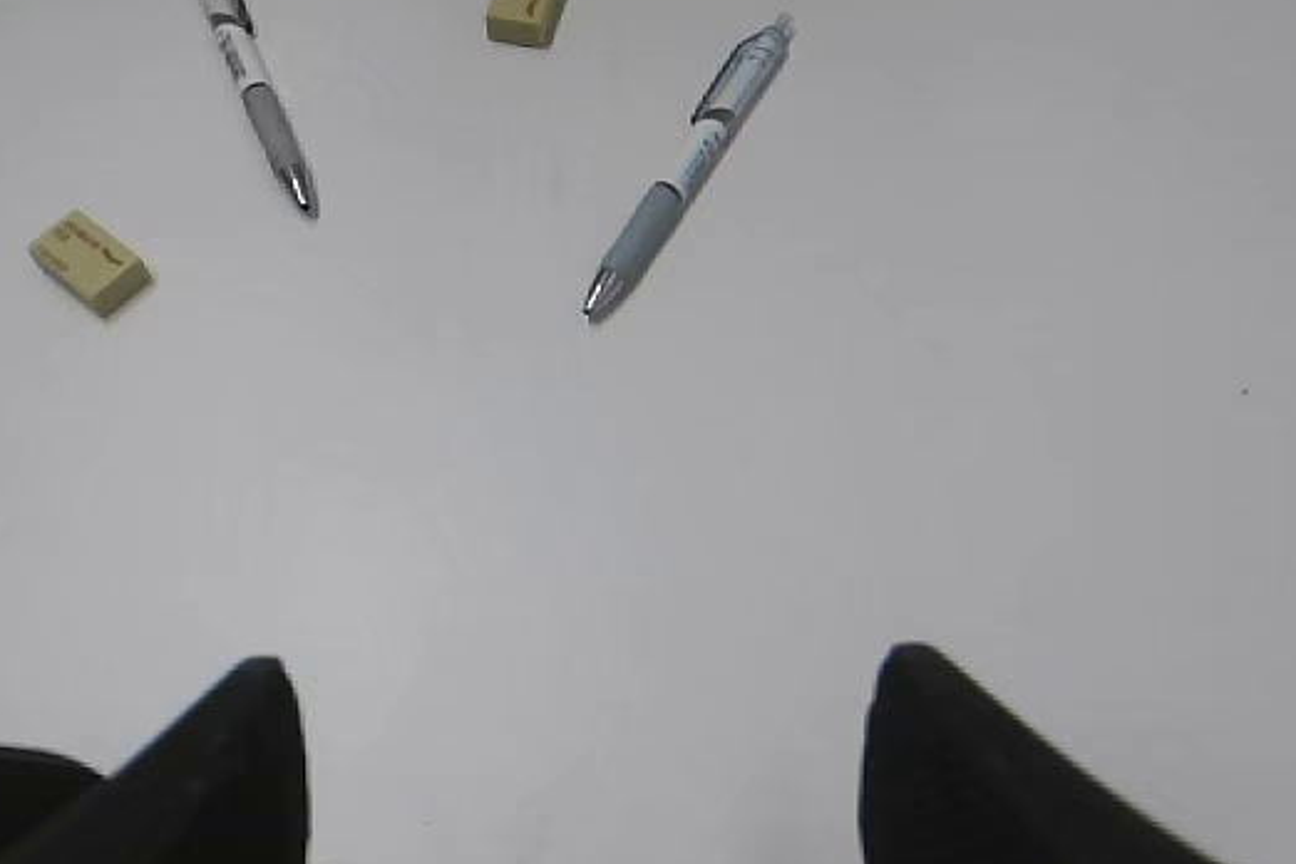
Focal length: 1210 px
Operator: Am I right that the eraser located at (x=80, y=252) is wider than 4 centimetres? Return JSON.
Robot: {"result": false}
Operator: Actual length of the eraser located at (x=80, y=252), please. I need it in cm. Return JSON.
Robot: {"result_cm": 3.4}
